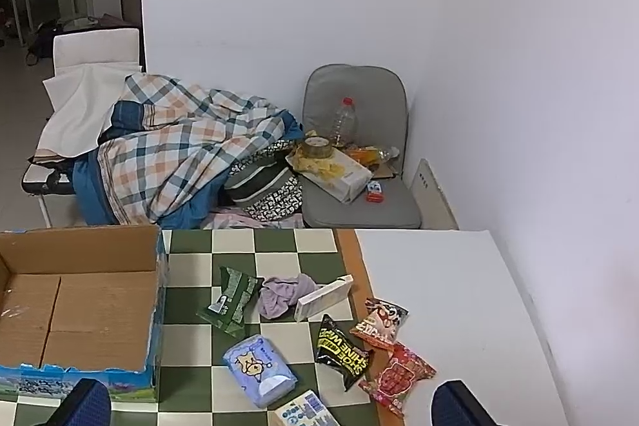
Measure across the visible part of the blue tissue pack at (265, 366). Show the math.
Actual size ≈ 7.7 cm
Edge pixels: (238, 385), (282, 355)
Size in the image = √((282 - 238)² + (385 - 355)²) = 53 px
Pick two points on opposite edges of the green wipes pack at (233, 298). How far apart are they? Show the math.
Actual size ≈ 10.2 cm
Edge pixels: (219, 329), (246, 272)
Size in the image = √((246 - 219)² + (329 - 272)²) = 63 px
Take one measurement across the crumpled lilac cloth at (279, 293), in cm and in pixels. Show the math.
Actual size ≈ 9.6 cm
Edge pixels: (257, 310), (304, 274)
Size in the image = √((304 - 257)² + (310 - 274)²) = 59 px
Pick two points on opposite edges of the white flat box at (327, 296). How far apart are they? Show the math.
Actual size ≈ 11.4 cm
Edge pixels: (293, 316), (353, 283)
Size in the image = √((353 - 293)² + (316 - 283)²) = 68 px
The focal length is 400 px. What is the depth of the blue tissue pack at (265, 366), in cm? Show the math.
Distance from the camera = focal length × actual size / size in the image = 400 × 7.7 / 53 = 58.1 cm
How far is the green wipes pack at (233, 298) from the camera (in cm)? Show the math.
Distance from the camera = focal length × actual size / size in the image = 400 × 10.2 / 63 = 64.8 cm
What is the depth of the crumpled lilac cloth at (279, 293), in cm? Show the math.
Distance from the camera = focal length × actual size / size in the image = 400 × 9.6 / 59 = 65.1 cm
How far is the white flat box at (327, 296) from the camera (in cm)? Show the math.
Distance from the camera = focal length × actual size / size in the image = 400 × 11.4 / 68 = 67.1 cm
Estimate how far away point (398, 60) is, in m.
1.202
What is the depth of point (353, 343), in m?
0.624
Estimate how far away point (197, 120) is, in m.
1.243
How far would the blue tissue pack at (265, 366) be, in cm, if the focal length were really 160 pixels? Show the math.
Distance from the camera = focal length × actual size / size in the image = 160 × 7.7 / 53 = 23.2 cm
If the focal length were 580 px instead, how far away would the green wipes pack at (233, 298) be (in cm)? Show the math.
Distance from the camera = focal length × actual size / size in the image = 580 × 10.2 / 63 = 93.9 cm
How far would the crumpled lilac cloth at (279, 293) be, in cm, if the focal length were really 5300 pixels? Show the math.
Distance from the camera = focal length × actual size / size in the image = 5300 × 9.6 / 59 = 862.4 cm
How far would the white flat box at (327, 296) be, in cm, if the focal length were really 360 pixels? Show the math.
Distance from the camera = focal length × actual size / size in the image = 360 × 11.4 / 68 = 60.4 cm
